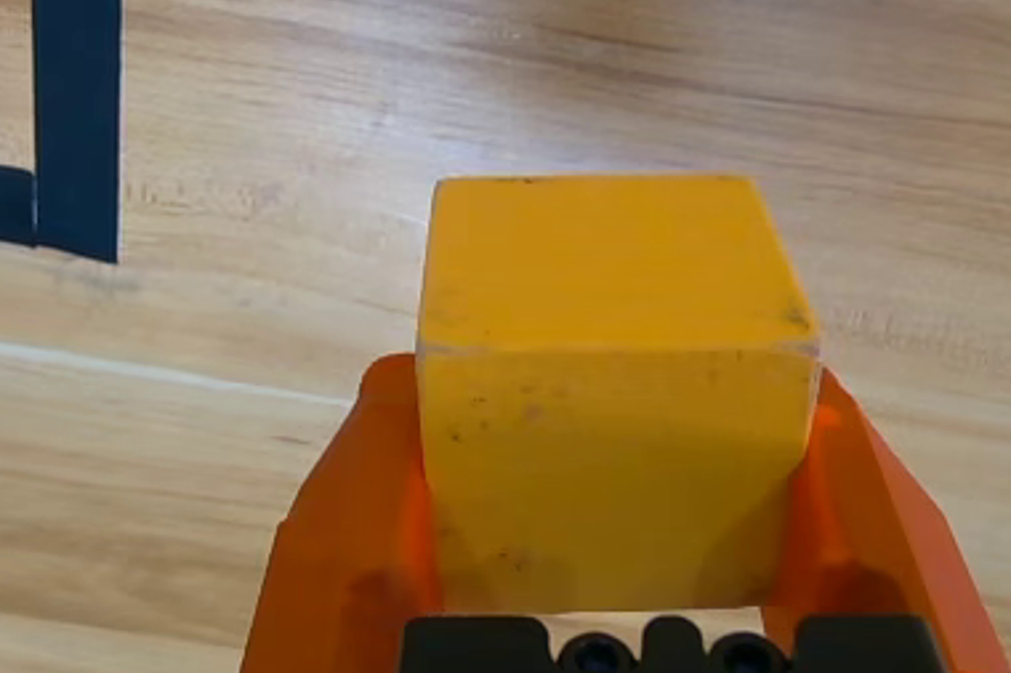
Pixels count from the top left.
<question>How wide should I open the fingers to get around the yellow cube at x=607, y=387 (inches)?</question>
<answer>1.6 in</answer>
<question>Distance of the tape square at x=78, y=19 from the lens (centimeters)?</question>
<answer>23.2 cm</answer>
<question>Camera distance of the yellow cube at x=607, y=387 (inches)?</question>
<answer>4.2 in</answer>
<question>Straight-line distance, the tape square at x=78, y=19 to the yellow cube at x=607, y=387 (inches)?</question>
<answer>7.2 in</answer>
